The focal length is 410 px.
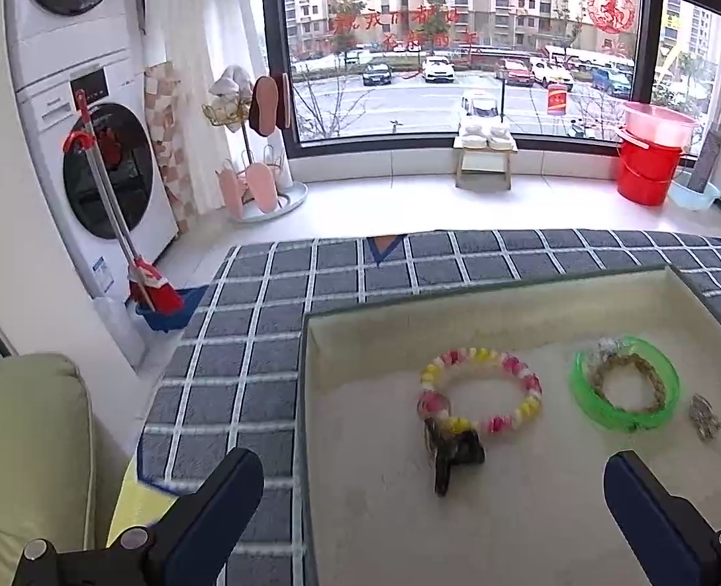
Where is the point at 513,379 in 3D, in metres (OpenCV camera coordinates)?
(0.093, 0.053, 0.234)

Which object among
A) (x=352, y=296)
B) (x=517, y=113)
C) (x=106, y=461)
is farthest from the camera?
(x=517, y=113)

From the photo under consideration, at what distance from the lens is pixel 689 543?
0.048 meters

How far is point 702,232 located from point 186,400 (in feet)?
6.487

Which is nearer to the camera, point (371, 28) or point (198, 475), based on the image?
point (198, 475)

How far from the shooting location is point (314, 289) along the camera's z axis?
341 millimetres

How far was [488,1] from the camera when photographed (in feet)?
4.746

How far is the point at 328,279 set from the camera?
1.151ft

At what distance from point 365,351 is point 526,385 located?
106 millimetres

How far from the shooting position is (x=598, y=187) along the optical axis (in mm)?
1708

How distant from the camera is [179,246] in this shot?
1.656 meters

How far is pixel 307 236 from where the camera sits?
5.106 ft

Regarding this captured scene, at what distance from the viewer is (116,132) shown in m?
1.237

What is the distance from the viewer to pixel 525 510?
16.9 centimetres

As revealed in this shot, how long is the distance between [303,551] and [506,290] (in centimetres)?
20.6

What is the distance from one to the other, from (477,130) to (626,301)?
162.6 centimetres

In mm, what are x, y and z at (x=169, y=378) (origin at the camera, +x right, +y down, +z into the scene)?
(-144, 59, 277)

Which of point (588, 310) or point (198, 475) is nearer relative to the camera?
point (198, 475)

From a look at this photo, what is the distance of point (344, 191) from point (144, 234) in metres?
0.907

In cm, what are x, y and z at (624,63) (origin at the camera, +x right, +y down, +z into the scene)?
(120.9, -118.6, 146.5)

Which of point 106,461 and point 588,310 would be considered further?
point 106,461

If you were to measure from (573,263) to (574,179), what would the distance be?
1.782m

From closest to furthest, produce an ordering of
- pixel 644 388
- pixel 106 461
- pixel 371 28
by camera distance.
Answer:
1. pixel 644 388
2. pixel 106 461
3. pixel 371 28
